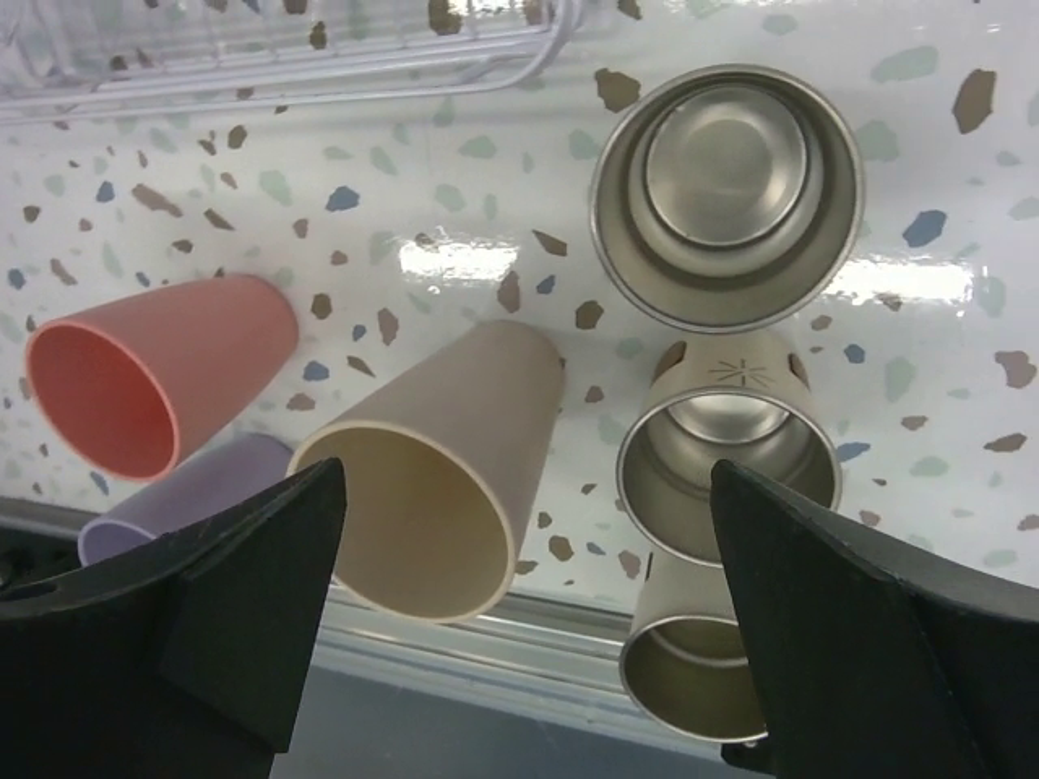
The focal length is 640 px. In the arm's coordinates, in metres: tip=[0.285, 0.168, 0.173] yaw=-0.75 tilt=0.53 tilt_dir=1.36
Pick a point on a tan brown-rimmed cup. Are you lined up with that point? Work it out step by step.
Tan brown-rimmed cup: at (734, 422)
Spot straight below the gripper: (633, 293)
Error right in the picture ~ 0.052 m
Error up in the picture ~ -0.061 m
Picture right, in the arm's axes = (cos(yaw), sin(yaw)) = (cos(-0.75), sin(-0.75)) = (0.732, -0.682)
Picture up, in the arm's axes = (-sin(yaw), cos(yaw)) = (0.682, 0.732)
Move = error right * picture right + error up * picture up = 0.052 * (0.732, -0.682) + (-0.061) * (0.682, 0.732) = (-0.004, -0.080) m
Goal = tip + move = (0.285, 0.168) + (-0.004, -0.080) = (0.281, 0.088) m
Length of the move = sqrt((-0.004)**2 + (-0.080)**2) = 0.080 m
Lined up (within 0.02 m)? 0.080 >= 0.02, so no
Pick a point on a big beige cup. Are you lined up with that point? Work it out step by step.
Big beige cup: at (481, 413)
Spot straight below the gripper: (633, 293)
Error right in the picture ~ -0.037 m
Error up in the picture ~ -0.020 m
Picture right, in the arm's axes = (cos(yaw), sin(yaw)) = (cos(-0.75), sin(-0.75)) = (0.732, -0.682)
Picture up, in the arm's axes = (-sin(yaw), cos(yaw)) = (0.682, 0.732)
Move = error right * picture right + error up * picture up = -0.037 * (0.732, -0.682) + (-0.020) * (0.682, 0.732) = (-0.041, 0.011) m
Goal = tip + move = (0.285, 0.168) + (-0.041, 0.011) = (0.244, 0.179) m
Length of the move = sqrt((-0.041)**2 + 0.011**2) = 0.042 m
Lined up (within 0.02 m)? 0.042 >= 0.02, so no
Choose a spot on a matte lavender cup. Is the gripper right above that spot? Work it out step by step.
Matte lavender cup: at (239, 469)
Spot straight below the gripper: (633, 293)
Error right in the picture ~ -0.214 m
Error up in the picture ~ -0.111 m
Picture right, in the arm's axes = (cos(yaw), sin(yaw)) = (cos(-0.75), sin(-0.75)) = (0.732, -0.682)
Picture up, in the arm's axes = (-sin(yaw), cos(yaw)) = (0.682, 0.732)
Move = error right * picture right + error up * picture up = -0.214 * (0.732, -0.682) + (-0.111) * (0.682, 0.732) = (-0.232, 0.065) m
Goal = tip + move = (0.285, 0.168) + (-0.232, 0.065) = (0.053, 0.233) m
Length of the move = sqrt((-0.232)**2 + 0.065**2) = 0.241 m
Lined up (within 0.02 m)? 0.241 >= 0.02, so no
